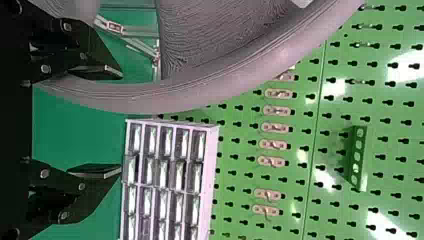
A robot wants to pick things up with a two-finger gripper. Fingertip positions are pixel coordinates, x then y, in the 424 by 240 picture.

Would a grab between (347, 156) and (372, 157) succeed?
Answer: Yes

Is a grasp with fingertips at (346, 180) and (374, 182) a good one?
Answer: No

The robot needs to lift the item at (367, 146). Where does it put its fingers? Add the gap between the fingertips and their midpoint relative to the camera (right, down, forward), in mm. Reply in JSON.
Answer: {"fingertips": [[346, 161], [373, 152]], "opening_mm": 71, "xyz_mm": [383, 92, 558]}

